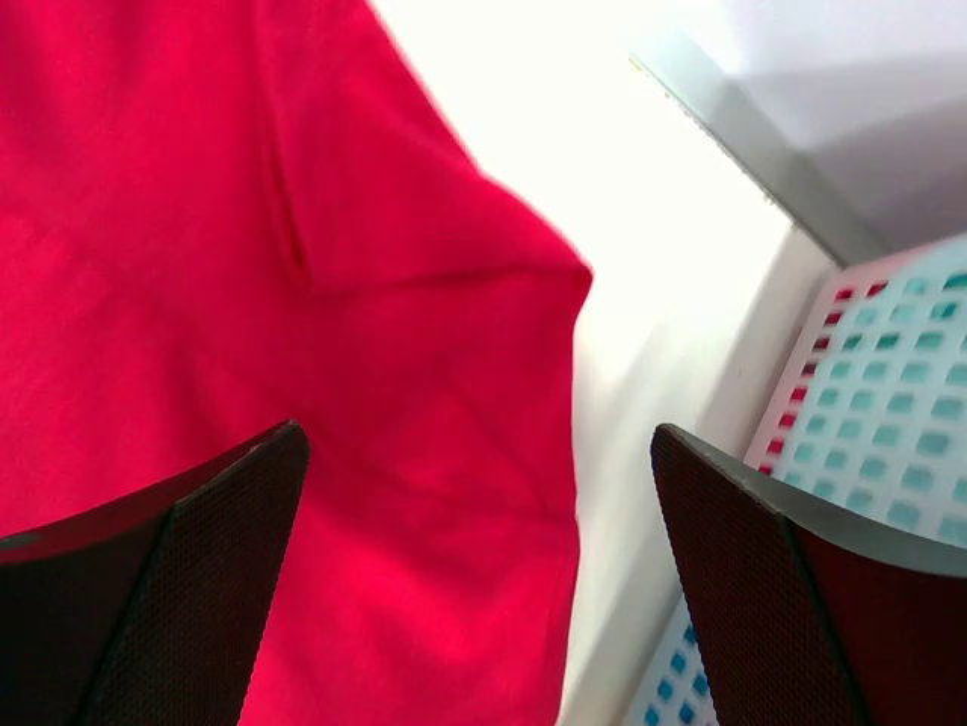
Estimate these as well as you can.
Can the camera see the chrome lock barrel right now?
no

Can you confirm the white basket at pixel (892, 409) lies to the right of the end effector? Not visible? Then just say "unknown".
yes

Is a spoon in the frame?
no

